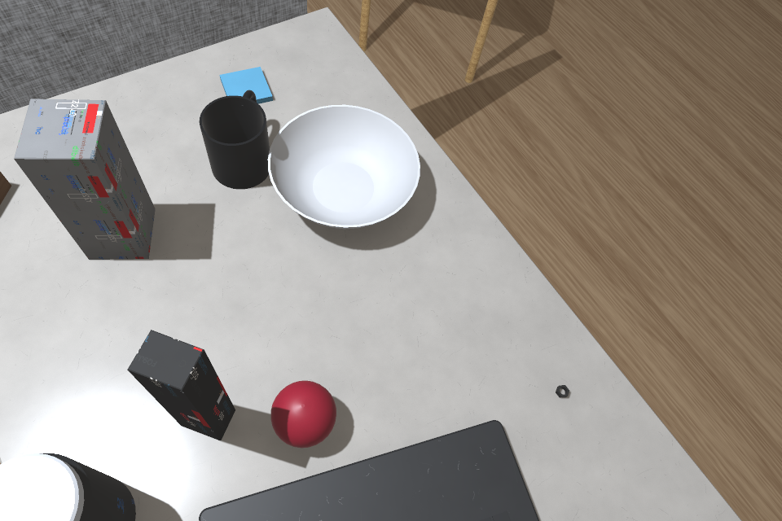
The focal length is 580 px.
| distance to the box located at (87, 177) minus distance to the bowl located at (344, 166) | -23.7 centimeters |
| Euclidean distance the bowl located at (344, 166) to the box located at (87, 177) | 32.8 centimeters |
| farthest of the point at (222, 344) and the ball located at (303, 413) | the point at (222, 344) |
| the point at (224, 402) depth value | 56.2 centimeters |
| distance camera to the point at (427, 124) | 185.6 centimeters |
